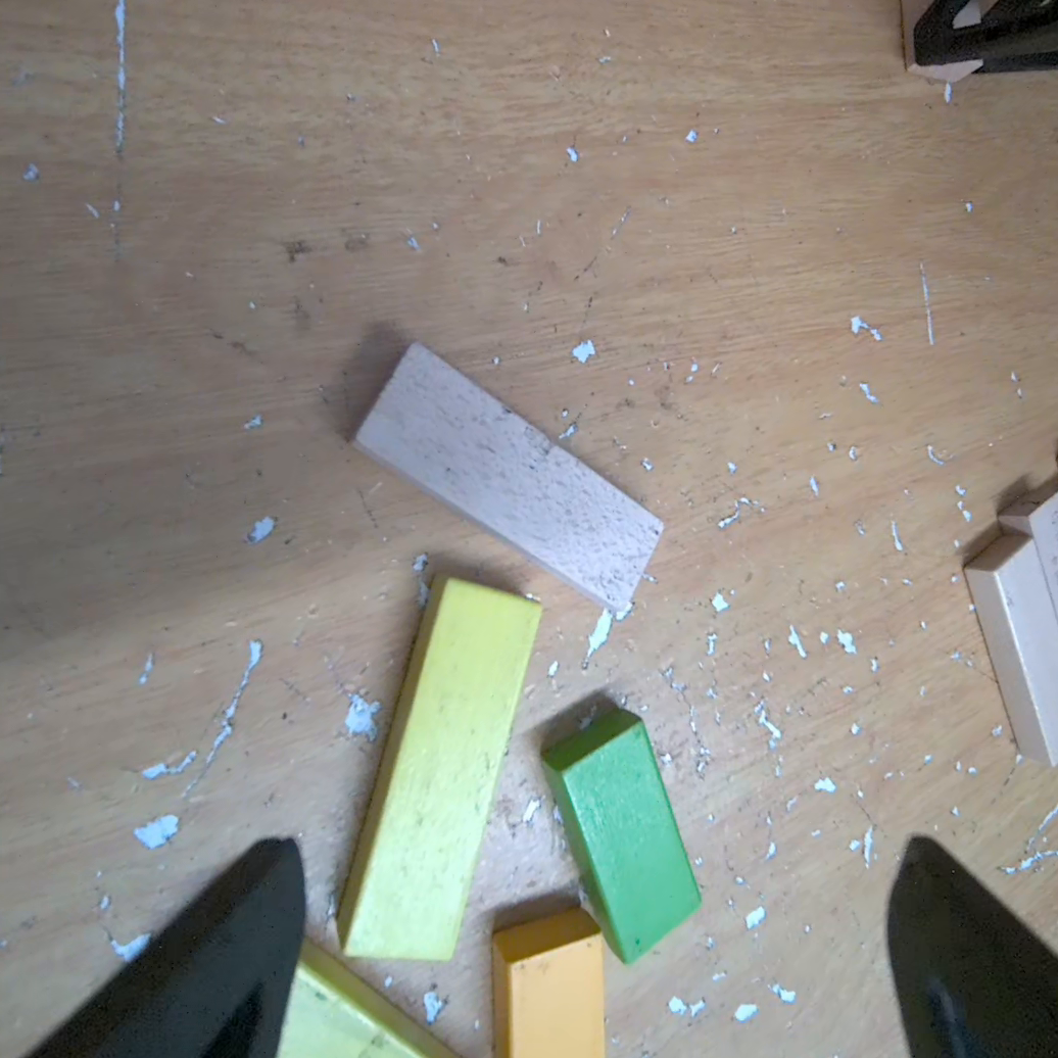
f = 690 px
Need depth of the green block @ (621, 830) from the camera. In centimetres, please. 20.1 centimetres
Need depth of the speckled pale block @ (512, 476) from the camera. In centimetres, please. 18.9 centimetres
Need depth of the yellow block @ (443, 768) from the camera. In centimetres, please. 17.9 centimetres
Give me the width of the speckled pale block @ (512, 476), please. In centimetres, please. 3.0 centimetres
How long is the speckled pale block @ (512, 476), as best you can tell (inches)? 3.5 inches
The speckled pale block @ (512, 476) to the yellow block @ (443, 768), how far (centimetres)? 7.4 centimetres
